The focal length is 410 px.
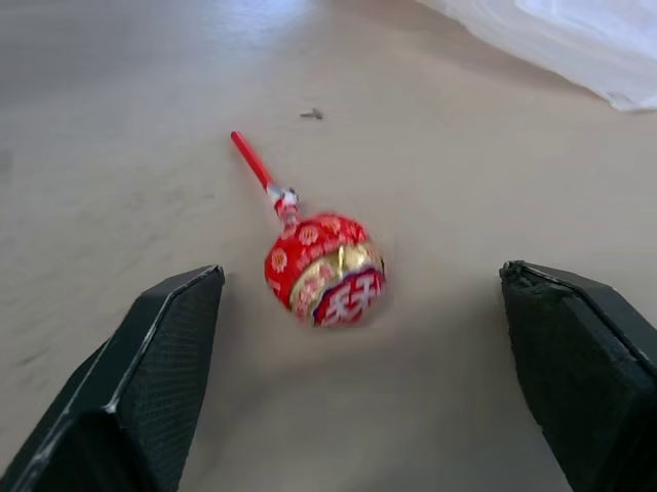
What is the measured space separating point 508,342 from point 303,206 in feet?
0.221

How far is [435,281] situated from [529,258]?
0.028 metres

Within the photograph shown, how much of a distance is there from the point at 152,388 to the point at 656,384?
7.3 centimetres

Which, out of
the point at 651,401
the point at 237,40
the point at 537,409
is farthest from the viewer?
the point at 237,40

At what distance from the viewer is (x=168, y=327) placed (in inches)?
2.74

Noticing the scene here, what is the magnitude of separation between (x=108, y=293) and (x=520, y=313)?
100 millimetres

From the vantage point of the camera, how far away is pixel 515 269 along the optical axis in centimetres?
9.3

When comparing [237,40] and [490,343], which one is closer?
[490,343]

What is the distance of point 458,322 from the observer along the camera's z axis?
0.101m

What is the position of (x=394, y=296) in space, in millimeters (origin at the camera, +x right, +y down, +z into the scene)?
(19, 13, 106)

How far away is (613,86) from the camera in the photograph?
0.160 meters

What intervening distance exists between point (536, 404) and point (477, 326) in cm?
2.5

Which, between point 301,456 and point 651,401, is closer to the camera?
point 651,401

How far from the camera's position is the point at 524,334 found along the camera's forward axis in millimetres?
84

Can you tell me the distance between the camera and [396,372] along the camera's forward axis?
93 millimetres

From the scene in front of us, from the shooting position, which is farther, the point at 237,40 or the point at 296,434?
the point at 237,40

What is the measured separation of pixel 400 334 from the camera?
3.89 inches

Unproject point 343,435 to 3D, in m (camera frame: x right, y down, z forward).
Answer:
(0.004, 0.039, 0.084)

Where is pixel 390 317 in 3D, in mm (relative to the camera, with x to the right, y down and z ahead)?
(17, 18, 102)

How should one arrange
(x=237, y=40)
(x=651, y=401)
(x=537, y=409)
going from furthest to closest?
1. (x=237, y=40)
2. (x=537, y=409)
3. (x=651, y=401)

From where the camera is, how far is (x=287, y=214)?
116 mm

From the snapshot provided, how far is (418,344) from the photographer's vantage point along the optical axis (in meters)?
0.097

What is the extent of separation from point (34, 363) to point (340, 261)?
0.244 ft
